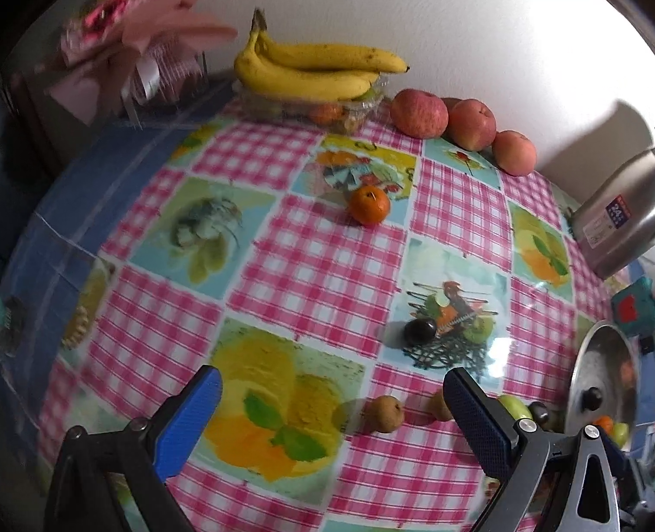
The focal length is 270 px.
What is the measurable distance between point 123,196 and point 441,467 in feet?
1.408

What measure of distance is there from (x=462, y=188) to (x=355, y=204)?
0.151m

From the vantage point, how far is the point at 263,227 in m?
0.234

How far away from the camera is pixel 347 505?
5.24 inches

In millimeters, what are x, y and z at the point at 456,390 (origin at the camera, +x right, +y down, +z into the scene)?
(53, 49, 90)

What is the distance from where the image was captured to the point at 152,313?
7.43 inches

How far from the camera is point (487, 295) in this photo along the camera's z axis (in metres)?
0.220

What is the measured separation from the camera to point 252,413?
163 mm

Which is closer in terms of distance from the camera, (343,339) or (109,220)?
(343,339)

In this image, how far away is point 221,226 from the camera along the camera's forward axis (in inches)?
9.14

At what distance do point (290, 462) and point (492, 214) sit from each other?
320mm

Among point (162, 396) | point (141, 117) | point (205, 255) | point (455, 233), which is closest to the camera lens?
point (162, 396)

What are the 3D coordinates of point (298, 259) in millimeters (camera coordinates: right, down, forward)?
(-24, -6, 222)

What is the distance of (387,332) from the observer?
0.653 feet

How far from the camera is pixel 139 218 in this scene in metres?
0.232

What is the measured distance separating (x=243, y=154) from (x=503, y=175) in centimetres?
35.1

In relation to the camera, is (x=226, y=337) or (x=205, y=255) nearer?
(x=226, y=337)

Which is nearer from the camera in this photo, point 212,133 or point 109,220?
point 109,220

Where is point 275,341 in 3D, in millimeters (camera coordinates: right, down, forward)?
(-39, 55, 189)

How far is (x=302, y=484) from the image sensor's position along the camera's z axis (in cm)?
14.0

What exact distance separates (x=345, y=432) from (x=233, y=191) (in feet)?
0.788

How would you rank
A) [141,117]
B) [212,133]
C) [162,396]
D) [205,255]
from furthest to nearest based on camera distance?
[141,117] > [212,133] > [205,255] > [162,396]

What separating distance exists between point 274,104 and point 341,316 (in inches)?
10.38
